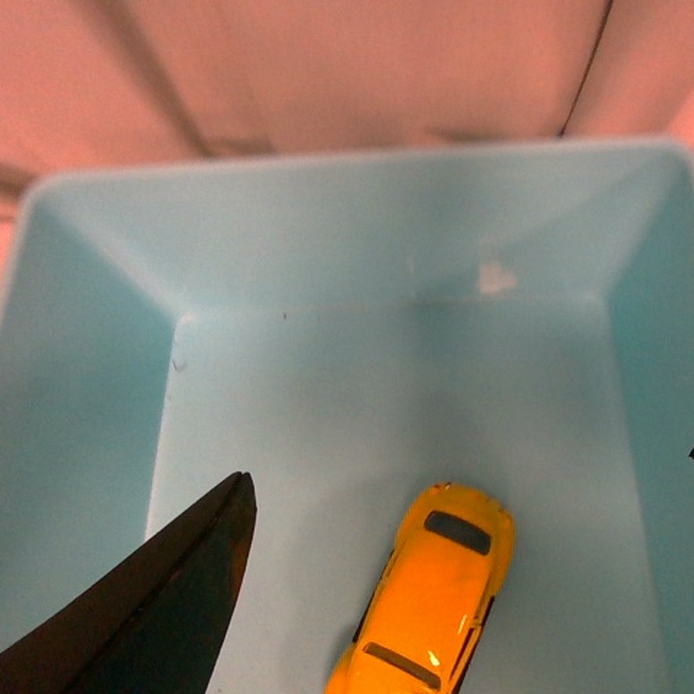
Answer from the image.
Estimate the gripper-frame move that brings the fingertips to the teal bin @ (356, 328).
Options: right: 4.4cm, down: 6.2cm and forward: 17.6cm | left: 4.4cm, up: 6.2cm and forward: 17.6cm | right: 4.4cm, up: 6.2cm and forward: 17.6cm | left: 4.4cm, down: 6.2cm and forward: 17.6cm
left: 4.4cm, down: 6.2cm and forward: 17.6cm
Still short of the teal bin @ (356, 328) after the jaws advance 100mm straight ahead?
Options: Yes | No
Yes
